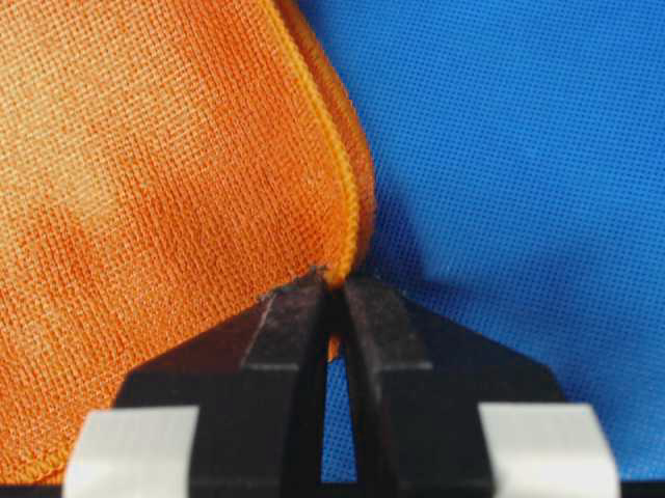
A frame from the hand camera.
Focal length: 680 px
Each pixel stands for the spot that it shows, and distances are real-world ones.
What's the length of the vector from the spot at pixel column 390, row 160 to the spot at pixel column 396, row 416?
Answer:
10.4 centimeters.
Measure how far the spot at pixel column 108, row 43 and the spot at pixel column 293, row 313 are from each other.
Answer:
10.4 centimeters.
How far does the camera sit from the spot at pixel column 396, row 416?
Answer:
8.0 centimeters.
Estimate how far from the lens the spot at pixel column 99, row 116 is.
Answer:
17.7 centimeters.
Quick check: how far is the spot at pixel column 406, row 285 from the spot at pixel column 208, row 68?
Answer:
7.6 centimeters.
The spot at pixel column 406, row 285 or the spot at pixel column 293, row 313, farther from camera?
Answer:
The spot at pixel column 406, row 285.
